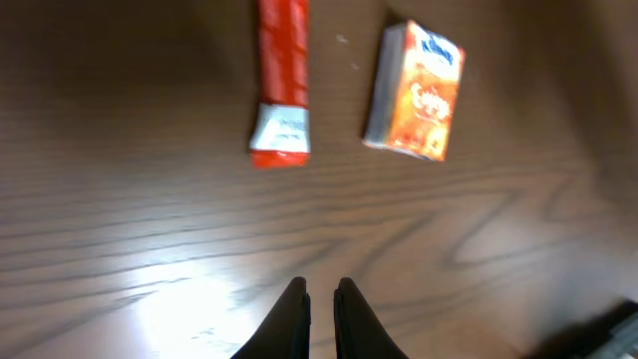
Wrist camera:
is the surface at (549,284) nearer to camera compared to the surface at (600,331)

yes

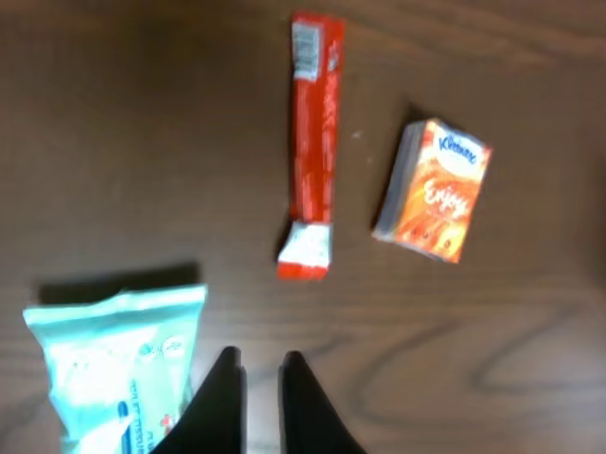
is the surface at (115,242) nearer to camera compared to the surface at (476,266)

yes

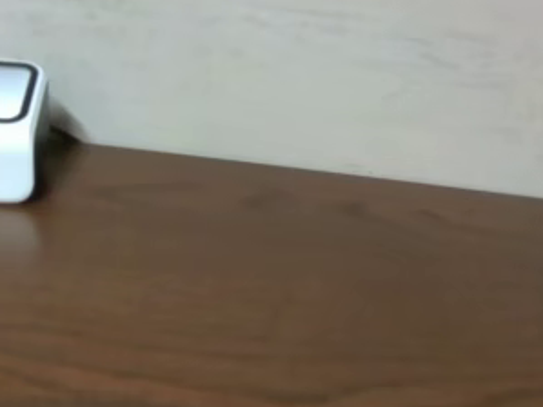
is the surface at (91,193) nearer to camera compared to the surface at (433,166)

yes

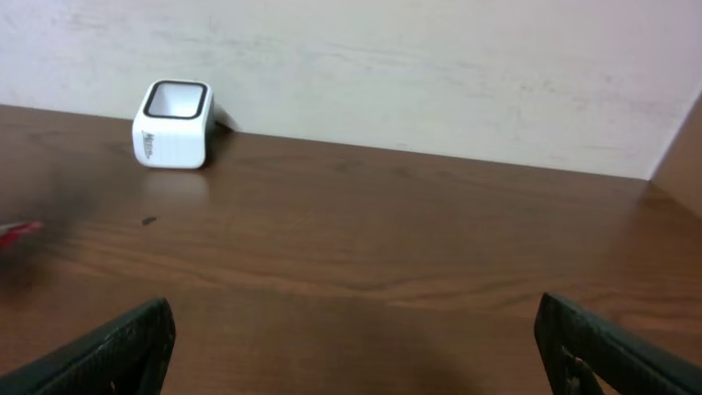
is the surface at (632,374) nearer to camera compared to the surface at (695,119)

yes

